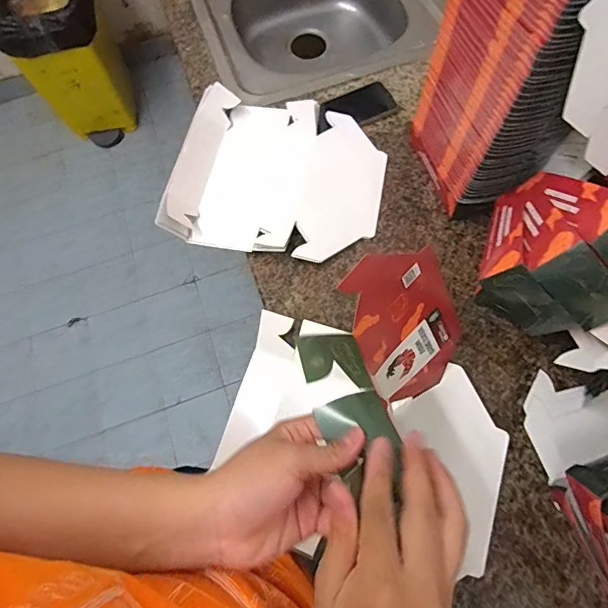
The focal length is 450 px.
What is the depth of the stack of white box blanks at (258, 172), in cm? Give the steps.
Opposite edges: (176, 159), (381, 197)
True size ≈ 35.1 cm
Size in the image = √((381 − 176)² + (197 − 159)²) = 208 px
Depth = focal length × true size / size in the image = 450 × 35.1 / 208 = 75.9 cm
